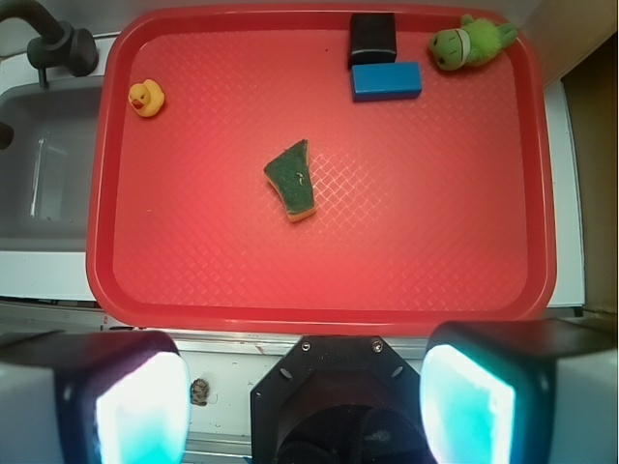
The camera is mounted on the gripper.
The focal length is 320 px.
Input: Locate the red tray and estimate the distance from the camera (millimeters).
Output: (320, 300), 278 millimetres
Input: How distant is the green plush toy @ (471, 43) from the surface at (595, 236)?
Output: 207 millimetres.
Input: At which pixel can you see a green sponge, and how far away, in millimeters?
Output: (294, 179), 256 millimetres
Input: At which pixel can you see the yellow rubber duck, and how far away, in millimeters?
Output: (145, 97), 283 millimetres
